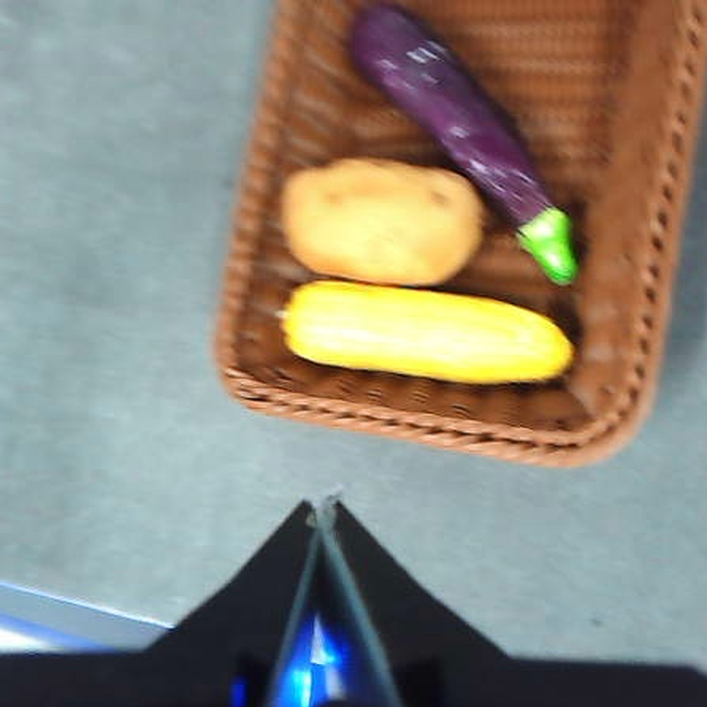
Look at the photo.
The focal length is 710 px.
Would a 2 centimeters slot accommodate the yellow corn cob seen at (x=428, y=332) widthwise?
No
In the actual world, the purple eggplant seen at (x=455, y=124) is how far from the brown wicker basket seen at (x=634, y=240) (cm)?
Around 9.9 centimeters
How far should the jaws open to grab the orange-brown potato seen at (x=382, y=219) (cm)?
Around 5.6 centimeters
Could you tell me how long the yellow corn cob seen at (x=428, y=332) is in the real world (cm)?
Around 13.4 centimeters
